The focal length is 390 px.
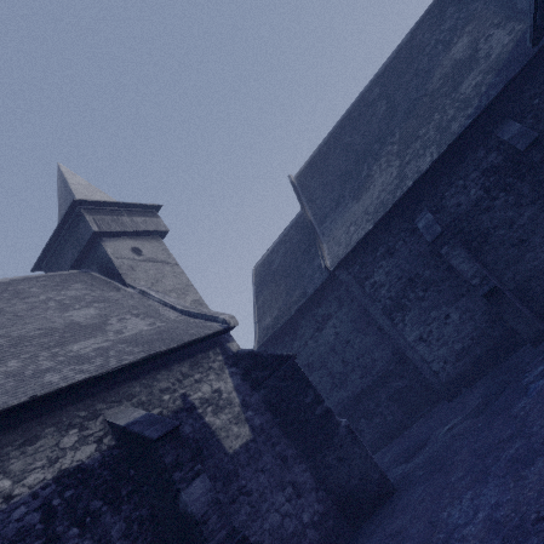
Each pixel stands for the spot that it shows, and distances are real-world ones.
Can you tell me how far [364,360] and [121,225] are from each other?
12232 mm

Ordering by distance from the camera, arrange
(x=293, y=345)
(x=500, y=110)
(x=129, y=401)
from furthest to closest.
(x=293, y=345), (x=500, y=110), (x=129, y=401)

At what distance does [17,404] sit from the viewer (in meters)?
8.56

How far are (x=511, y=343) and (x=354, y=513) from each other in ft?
25.4

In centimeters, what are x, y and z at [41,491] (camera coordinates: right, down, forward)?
(-419, 399, 828)

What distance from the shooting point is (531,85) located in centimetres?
1186

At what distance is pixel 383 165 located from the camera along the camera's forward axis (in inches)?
641

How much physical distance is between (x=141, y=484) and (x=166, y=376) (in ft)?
9.07

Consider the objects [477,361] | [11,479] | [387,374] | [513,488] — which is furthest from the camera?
[387,374]

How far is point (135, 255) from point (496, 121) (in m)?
15.4

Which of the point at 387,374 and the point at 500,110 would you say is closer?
the point at 500,110

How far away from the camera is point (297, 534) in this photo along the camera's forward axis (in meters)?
10.5

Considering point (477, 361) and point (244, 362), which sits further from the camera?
point (477, 361)

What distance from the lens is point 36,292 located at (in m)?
14.4

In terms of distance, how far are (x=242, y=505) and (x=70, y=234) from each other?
12783mm

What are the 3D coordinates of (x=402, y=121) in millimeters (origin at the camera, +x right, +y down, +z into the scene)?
(5831, -6693, 16012)

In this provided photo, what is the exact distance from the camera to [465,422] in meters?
11.6

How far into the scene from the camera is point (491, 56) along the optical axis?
1305cm

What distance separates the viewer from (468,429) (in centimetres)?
1092

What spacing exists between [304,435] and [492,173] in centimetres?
1096

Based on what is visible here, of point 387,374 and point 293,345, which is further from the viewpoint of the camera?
point 293,345

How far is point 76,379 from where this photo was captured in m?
9.48

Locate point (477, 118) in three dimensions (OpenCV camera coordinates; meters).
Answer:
(7.51, -5.61, 12.80)
